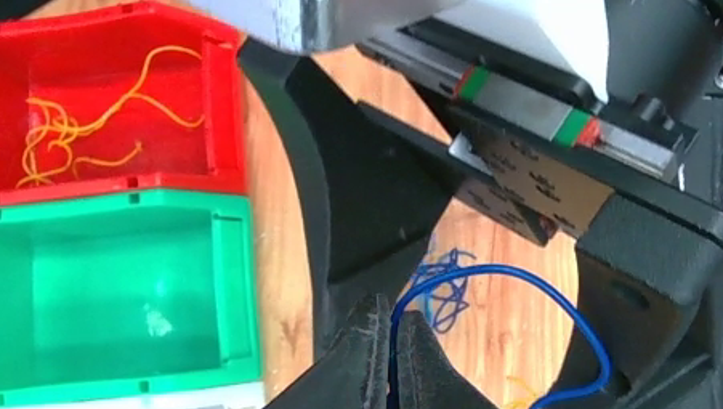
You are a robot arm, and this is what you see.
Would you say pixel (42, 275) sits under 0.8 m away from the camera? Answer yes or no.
Yes.
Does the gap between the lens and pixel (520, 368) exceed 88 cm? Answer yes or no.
No.
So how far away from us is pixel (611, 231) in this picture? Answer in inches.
4.7 in.
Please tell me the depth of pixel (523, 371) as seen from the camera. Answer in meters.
0.454 m.
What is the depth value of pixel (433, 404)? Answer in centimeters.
8.8 cm.
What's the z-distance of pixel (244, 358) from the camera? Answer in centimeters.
43.8 cm.
